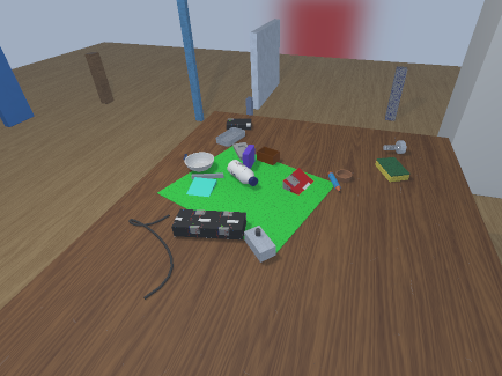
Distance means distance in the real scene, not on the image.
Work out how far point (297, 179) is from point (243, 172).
6.9 inches
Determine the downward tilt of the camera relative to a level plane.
37°
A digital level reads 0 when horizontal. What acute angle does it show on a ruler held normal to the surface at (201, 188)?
80°
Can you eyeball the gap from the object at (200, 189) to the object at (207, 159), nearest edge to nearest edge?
1.2 inches
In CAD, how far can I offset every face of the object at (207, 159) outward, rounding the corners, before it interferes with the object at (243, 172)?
2.4 inches
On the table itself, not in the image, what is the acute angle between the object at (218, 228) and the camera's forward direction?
80°
